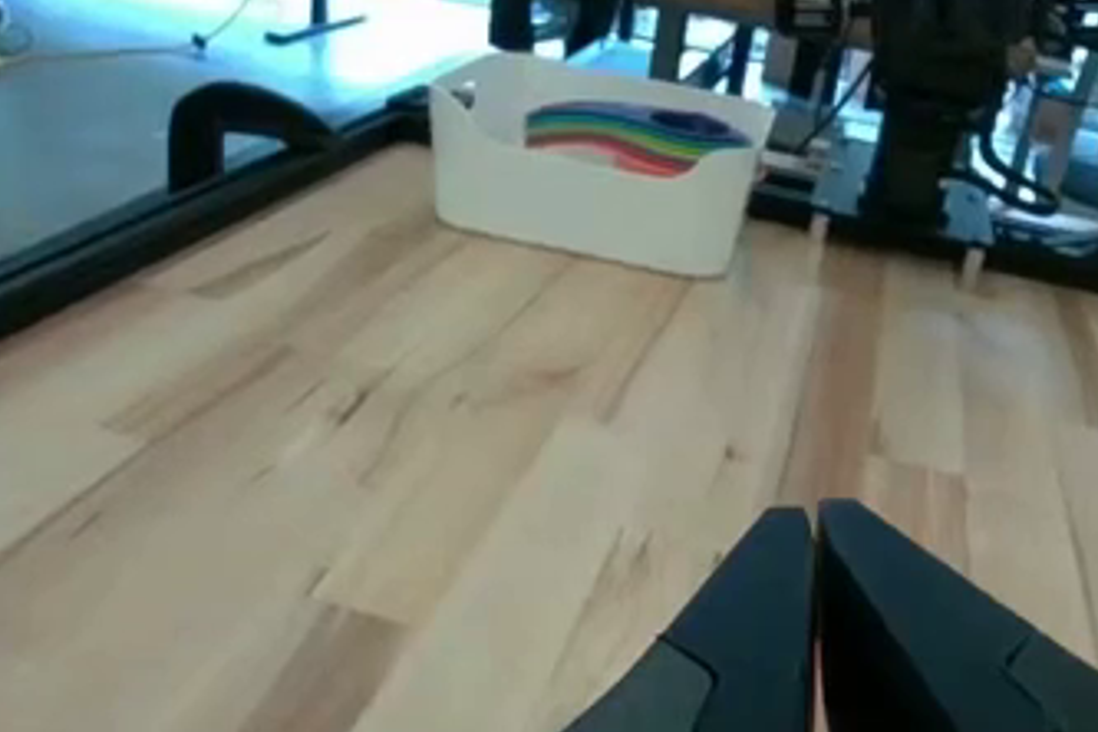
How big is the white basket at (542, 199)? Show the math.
Real size ≈ 18.5 cm
Edge pixels: (435, 129), (748, 194)
Apparent size = √((748 - 435)² + (194 - 129)²) = 320 px
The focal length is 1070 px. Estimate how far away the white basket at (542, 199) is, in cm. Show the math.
Distance = focal length · real size / apparent size = 1070 · 18.5 / 320 = 61.9 cm
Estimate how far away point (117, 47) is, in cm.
396.3
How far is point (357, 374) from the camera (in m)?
0.470
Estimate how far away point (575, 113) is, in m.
0.665
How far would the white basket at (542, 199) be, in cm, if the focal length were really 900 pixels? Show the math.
Distance = focal length · real size / apparent size = 900 · 18.5 / 320 = 52.0 cm
